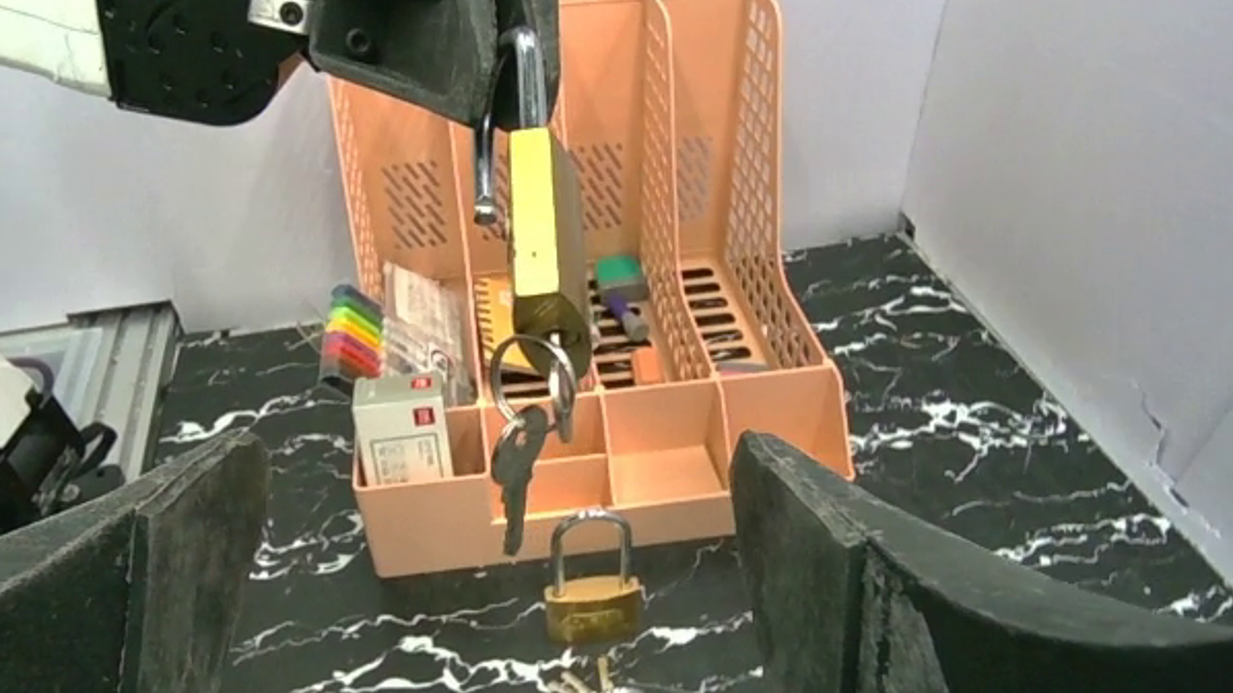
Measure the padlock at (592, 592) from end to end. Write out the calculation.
Actual span ≈ 8.4 cm
Edge pixels: (585, 511), (597, 640)
Apparent span = √((597 - 585)² + (640 - 511)²) = 130 px
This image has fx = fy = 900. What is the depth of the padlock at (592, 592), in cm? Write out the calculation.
Distance = focal length · actual span / apparent span = 900 · 8.4 / 130 = 58.2 cm
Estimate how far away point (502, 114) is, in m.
0.17
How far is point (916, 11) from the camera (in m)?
0.81
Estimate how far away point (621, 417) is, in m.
0.61
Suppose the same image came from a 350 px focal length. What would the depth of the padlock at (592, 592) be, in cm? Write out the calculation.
Distance = focal length · actual span / apparent span = 350 · 8.4 / 130 = 22.6 cm
